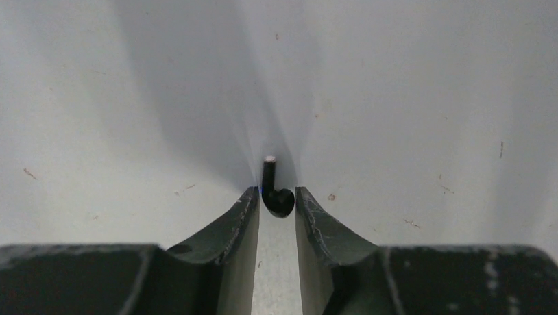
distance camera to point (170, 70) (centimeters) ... 12.2
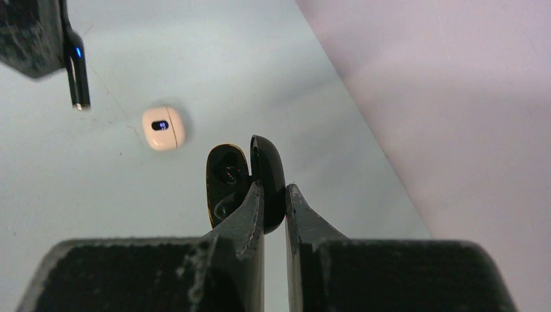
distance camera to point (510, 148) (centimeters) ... 41.1
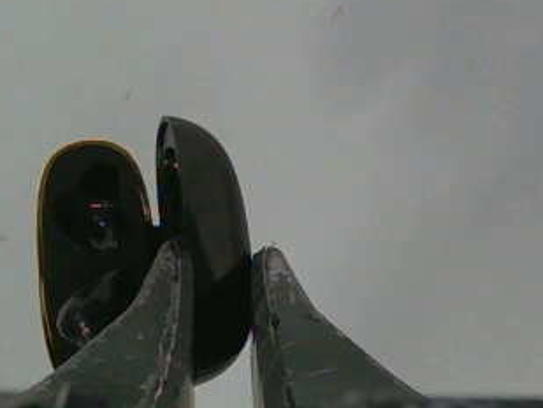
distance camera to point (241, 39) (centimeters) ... 39.2
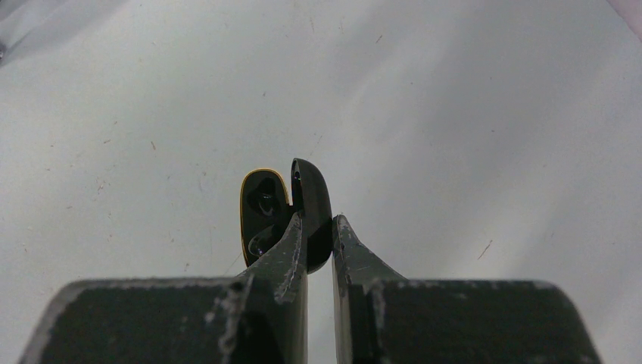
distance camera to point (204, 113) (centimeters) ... 29.2
